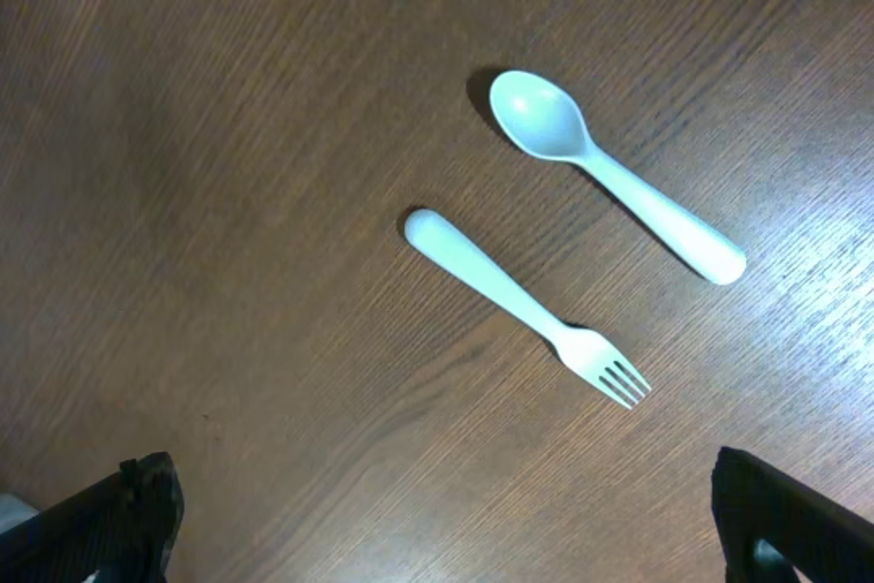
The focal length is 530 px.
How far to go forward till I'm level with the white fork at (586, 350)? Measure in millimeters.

180 mm

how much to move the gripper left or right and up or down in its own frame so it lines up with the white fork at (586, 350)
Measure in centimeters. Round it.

8 cm right, 8 cm down

